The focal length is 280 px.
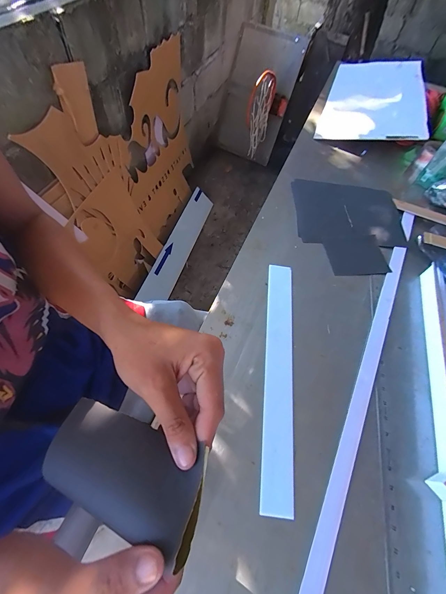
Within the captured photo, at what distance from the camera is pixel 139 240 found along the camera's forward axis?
1.39 meters

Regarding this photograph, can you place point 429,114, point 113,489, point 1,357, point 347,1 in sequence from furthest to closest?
point 347,1 → point 429,114 → point 1,357 → point 113,489

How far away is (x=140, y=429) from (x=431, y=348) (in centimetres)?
60.2

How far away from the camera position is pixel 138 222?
136.3cm

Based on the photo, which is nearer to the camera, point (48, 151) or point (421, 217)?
point (421, 217)

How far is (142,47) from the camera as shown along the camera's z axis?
1141 millimetres

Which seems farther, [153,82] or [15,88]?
[153,82]

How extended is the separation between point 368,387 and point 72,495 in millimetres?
490

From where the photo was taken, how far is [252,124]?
191.0cm

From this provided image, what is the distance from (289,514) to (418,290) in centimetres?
54.8

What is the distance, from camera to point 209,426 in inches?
7.46

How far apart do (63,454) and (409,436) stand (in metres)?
0.53

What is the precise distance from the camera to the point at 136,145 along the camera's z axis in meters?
1.25

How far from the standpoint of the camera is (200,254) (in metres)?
1.56

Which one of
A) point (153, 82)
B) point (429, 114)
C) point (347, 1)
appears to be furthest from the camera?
point (347, 1)

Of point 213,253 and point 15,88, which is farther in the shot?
point 213,253

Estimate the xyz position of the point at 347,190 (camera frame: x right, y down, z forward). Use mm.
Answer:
(364, -311, 808)

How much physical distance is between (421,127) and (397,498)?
3.607 feet

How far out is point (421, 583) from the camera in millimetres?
379

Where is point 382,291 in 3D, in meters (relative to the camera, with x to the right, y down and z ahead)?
(0.358, -0.011, 0.625)

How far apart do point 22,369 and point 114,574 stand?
0.24 m

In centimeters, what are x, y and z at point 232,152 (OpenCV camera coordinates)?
(7.2, -107.9, 207.2)

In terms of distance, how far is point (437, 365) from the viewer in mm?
539
